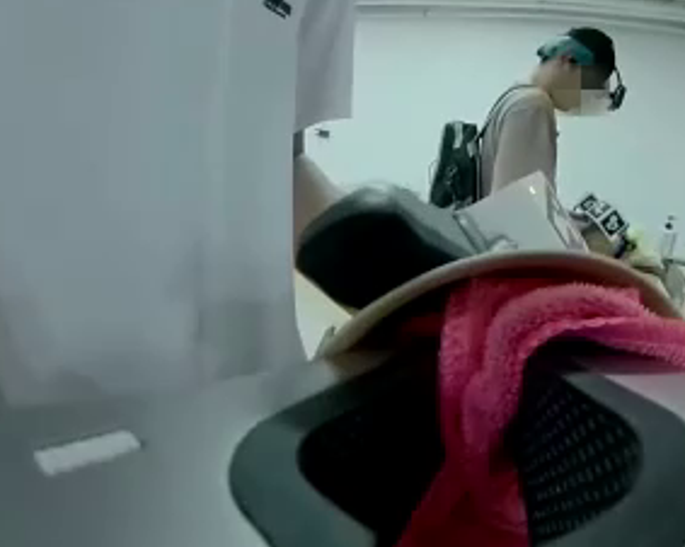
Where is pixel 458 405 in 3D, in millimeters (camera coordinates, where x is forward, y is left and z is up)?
(99, -29, -37)

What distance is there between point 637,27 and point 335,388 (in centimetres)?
341.7

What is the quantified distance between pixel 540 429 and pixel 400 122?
3.59 meters

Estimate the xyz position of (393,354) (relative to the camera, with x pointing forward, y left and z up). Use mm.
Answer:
(98, -12, -21)

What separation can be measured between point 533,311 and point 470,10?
11.748ft

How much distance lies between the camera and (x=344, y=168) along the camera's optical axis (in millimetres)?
3840

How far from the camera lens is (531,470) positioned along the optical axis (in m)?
0.09

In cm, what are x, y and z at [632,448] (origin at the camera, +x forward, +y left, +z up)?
(5.2, -4.6, -3.5)

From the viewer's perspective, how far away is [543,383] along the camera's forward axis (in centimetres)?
8.1

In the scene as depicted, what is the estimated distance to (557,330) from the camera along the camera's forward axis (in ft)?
0.27

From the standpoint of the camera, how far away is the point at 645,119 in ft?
6.62

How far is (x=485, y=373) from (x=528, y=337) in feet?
0.05

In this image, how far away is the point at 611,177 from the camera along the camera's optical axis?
7.680 feet

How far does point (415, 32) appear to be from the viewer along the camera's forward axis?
2.98m

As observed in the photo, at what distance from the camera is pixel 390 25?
3.10 meters

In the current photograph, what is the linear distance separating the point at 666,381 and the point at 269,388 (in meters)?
0.08

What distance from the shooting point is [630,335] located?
7.6cm

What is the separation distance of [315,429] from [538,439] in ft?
0.19
